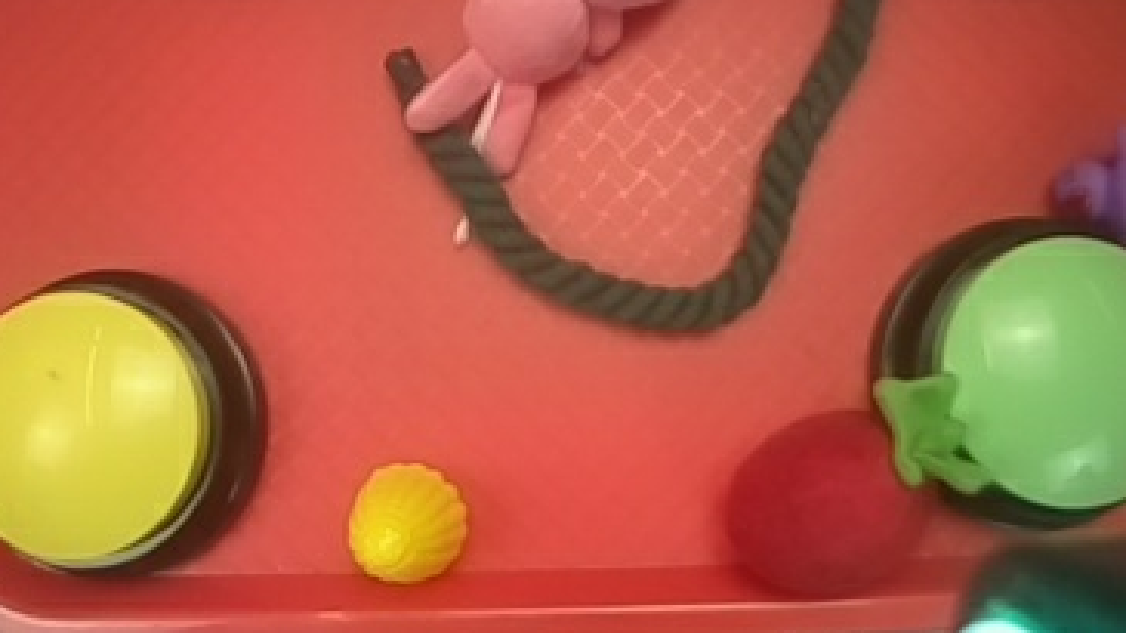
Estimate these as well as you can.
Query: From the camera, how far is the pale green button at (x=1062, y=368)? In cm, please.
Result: About 25.5 cm.
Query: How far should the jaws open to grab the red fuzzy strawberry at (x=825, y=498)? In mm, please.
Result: 47 mm or so.
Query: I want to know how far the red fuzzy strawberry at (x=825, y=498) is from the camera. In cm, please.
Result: I'd say 25.4 cm.
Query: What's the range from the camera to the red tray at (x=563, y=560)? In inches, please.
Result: 11.2 in or so.
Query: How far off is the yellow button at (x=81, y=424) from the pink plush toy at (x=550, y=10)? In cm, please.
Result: It's about 16.1 cm.
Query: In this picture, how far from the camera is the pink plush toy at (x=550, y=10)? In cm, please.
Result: About 26.9 cm.
